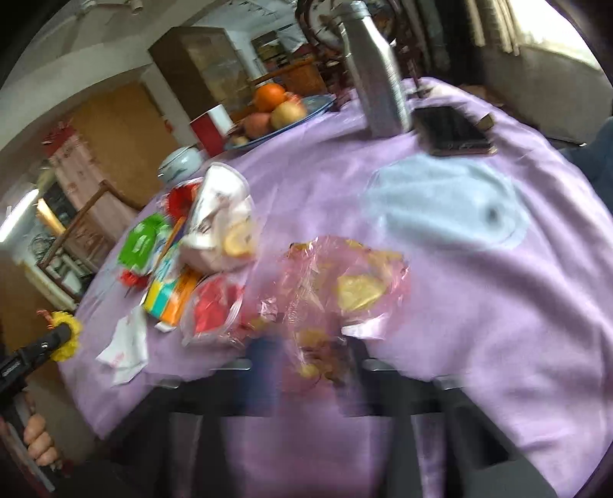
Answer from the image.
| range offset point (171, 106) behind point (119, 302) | 160 cm |
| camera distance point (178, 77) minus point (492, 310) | 152 cm |
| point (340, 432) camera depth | 10 cm |
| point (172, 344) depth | 19 cm |
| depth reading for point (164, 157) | 205 cm |
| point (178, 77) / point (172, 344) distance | 275 cm |
